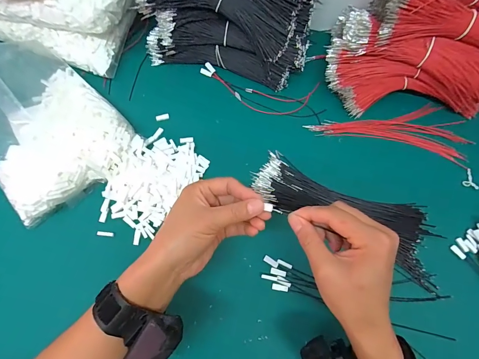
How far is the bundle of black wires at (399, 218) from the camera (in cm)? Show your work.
Edges: (251, 187), (436, 286)
Actual span ≈ 28.7 cm
Apparent span = √((436 - 251)² + (286 - 187)²) = 210 px
Focal length ≈ 300 px
Depth = focal length · actual span / apparent span = 300 · 28.7 / 210 = 41.0 cm
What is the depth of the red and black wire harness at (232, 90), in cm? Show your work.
Edges: (199, 71), (314, 92)
Actual span ≈ 18.8 cm
Apparent span = √((314 - 199)² + (92 - 71)²) = 117 px
Depth = focal length · actual span / apparent span = 300 · 18.8 / 117 = 48.2 cm
